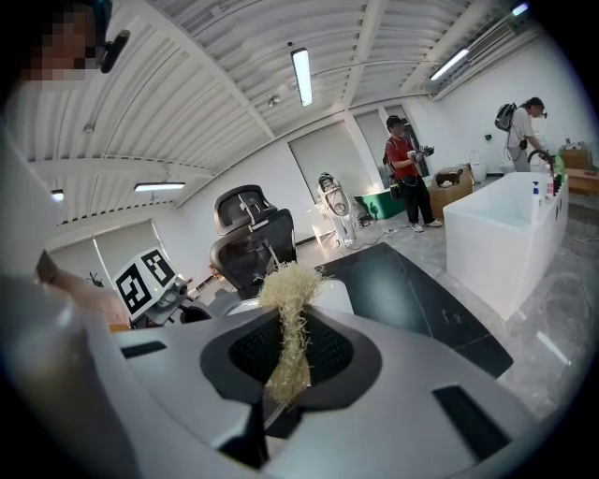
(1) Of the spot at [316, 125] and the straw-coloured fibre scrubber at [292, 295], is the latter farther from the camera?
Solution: no
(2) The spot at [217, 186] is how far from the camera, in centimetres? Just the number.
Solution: 356.7
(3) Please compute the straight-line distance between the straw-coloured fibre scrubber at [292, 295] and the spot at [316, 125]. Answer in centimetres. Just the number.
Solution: 406.2
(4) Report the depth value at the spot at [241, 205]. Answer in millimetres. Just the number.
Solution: 655
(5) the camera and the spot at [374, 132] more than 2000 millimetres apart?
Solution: yes
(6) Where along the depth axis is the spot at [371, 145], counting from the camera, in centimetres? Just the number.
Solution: 299.6
